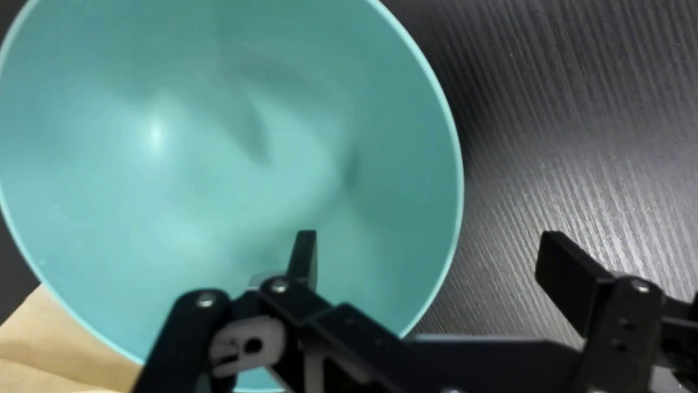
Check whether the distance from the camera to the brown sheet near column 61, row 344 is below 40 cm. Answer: yes
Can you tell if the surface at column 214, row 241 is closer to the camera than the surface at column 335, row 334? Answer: no
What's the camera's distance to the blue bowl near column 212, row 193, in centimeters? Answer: 21.4
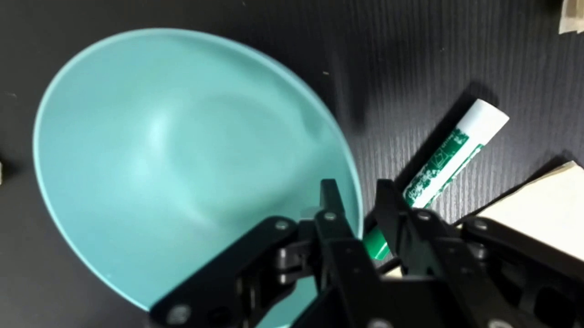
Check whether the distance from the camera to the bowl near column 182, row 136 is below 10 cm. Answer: no
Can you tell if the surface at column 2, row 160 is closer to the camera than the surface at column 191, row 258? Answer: no
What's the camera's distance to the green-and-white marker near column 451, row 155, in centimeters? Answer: 18.7
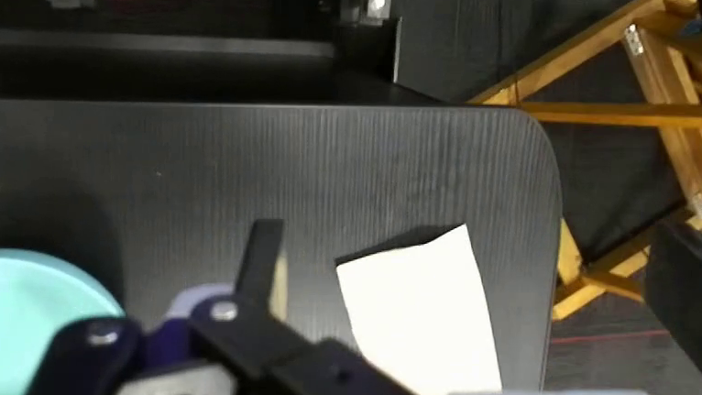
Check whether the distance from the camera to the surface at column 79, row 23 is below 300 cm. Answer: yes
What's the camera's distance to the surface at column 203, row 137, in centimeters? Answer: 46.4
